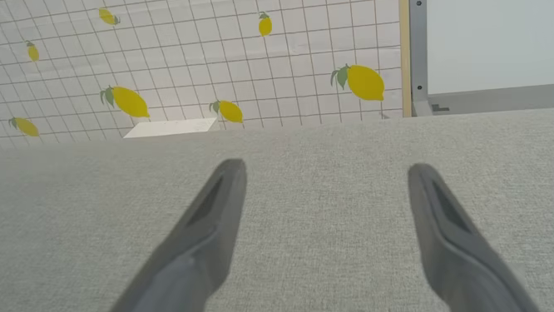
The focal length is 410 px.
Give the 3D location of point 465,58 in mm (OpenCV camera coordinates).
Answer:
(485, -249, 1007)

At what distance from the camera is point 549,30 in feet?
3.05

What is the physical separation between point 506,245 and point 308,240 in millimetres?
126

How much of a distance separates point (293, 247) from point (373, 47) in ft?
2.26

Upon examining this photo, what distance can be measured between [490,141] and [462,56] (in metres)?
0.75

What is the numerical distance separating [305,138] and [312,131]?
19 mm

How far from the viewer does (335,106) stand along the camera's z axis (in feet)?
3.17

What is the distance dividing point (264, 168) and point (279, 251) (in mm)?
111

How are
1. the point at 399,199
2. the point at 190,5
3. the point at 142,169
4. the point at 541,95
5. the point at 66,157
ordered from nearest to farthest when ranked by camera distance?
the point at 399,199, the point at 142,169, the point at 66,157, the point at 190,5, the point at 541,95

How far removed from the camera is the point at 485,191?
292mm

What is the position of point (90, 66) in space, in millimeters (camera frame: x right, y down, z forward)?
(-454, -220, 1041)

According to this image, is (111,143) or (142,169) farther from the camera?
(111,143)

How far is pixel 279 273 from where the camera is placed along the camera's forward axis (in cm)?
26.5

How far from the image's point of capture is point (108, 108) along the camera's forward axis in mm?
1101

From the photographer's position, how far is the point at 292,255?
275 mm

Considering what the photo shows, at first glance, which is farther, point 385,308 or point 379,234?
point 379,234

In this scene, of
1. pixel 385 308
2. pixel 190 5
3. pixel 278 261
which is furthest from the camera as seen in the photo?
pixel 190 5

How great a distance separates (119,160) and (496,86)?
0.96 metres

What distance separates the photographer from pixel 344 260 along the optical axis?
0.26 metres

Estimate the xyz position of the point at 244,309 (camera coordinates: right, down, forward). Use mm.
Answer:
(-17, 89, 247)

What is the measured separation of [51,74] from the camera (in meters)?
1.07

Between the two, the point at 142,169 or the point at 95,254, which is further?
the point at 142,169

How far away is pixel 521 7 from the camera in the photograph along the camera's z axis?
0.92m
